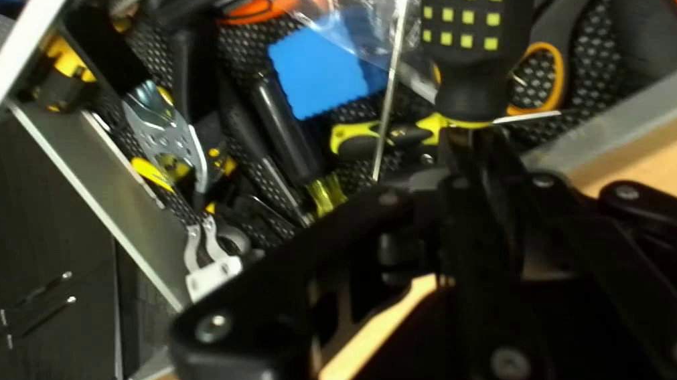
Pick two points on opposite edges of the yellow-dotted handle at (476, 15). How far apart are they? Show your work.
Real size ≈ 3.1 cm
Endpoints: (421, 11), (531, 19)
Size in the image = √((531 - 421)² + (19 - 11)²) = 110 px
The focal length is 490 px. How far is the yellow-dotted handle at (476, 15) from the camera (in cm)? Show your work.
Distance from the camera = focal length · real size / size in the image = 490 · 3.1 / 110 = 13.8 cm
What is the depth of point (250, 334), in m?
0.08
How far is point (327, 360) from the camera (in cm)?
8.8
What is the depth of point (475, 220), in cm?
10.4
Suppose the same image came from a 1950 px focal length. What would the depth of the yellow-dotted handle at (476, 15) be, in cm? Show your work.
Distance from the camera = focal length · real size / size in the image = 1950 · 3.1 / 110 = 55.0 cm
